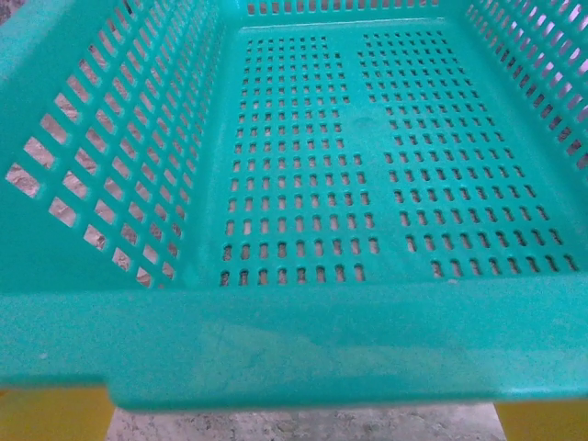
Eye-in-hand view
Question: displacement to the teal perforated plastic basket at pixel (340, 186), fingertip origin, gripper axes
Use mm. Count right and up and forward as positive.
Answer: +21, +2, +122

